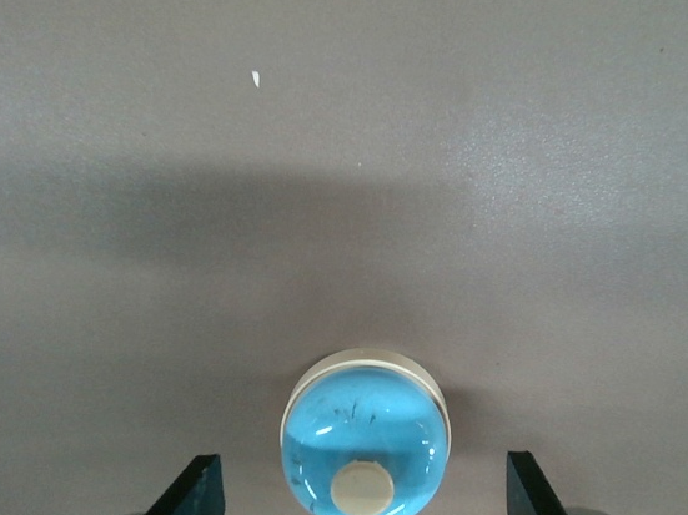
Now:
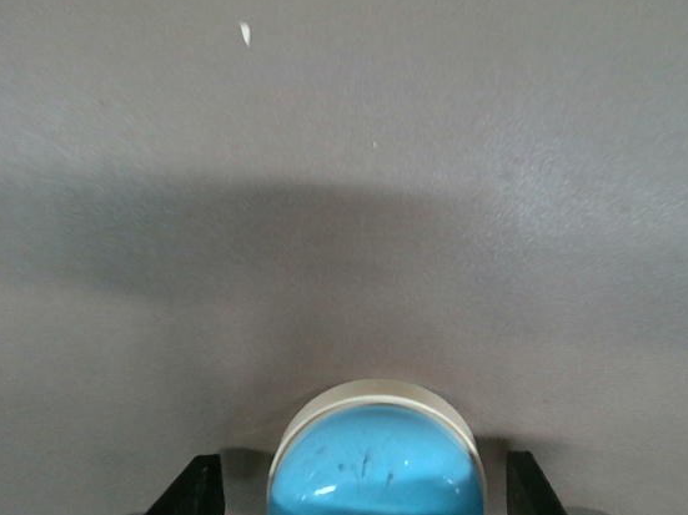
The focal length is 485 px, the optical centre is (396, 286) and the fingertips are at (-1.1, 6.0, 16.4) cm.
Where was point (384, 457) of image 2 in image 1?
[368, 404]
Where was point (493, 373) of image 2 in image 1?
[456, 342]
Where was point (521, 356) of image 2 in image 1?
[479, 329]
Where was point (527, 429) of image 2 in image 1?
[484, 386]
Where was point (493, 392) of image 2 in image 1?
[457, 357]
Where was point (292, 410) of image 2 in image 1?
[298, 374]
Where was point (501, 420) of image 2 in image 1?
[462, 379]
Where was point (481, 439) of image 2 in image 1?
[447, 395]
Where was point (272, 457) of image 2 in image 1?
[283, 410]
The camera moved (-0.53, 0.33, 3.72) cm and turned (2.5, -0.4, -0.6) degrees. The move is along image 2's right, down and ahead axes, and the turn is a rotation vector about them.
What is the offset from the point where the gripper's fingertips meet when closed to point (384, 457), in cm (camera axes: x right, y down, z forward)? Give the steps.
Match in image 1: (368, 404)
Lens distortion: small
Without the rotation = (368, 404) rotated by (-2.5, 0.4, 0.6) degrees = (370, 426)
Disparity in y = 426 - 457 = -31 px
Pixels from centre = 426 - 286 = 140 px
Depth = (focal length * move down - pixels from centre * move ahead) / disparity = (485 * 0.33 - 140 * 3.72) / (-31) = (160.05 - 520.8) / (-31) = -360.75 / (-31) = 11.6 cm
Right of the camera = (x - centre x) * depth / focal length = (384 - 396) * 11.6 / 485 = -0.3 cm
Down from the camera = (y - centre y) * depth / focal length = (457 - 286) * 11.6 / 485 = 4.1 cm
Offset = (right, down, depth) - fingertips = (-0.3, 4.1, 11.6) - (-1.1, 6.0, 16.4) = (0.8, -1.9, -4.8) cm
Between the fingers? no
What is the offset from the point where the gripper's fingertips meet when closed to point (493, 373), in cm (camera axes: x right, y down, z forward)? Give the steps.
Match in image 1: (456, 342)
Lens distortion: small
Without the rotation = (456, 342) rotated by (-2.5, 0.4, 0.6) degrees = (459, 364)
Disparity in x = 459 - 493 = -34 px
Pixels from centre = 459 - 396 = 63 px
Depth = (focal length * move right - pixels from centre * move ahead) / disparity = (485 * (-0.53) - 63 * 3.72) / (-34) = (-257.05 - 234.36) / (-34) = -491.41 / (-34) = 14.5 cm
Right of the camera = (x - centre x) * depth / focal length = (493 - 396) * 14.5 / 485 = 2.9 cm
Down from the camera = (y - centre y) * depth / focal length = (373 - 286) * 14.5 / 485 = 2.6 cm
Offset = (right, down, depth) - fingertips = (2.9, 2.6, 14.5) - (-1.1, 6.0, 16.4) = (4.0, -3.4, -1.9) cm
Between the fingers? no
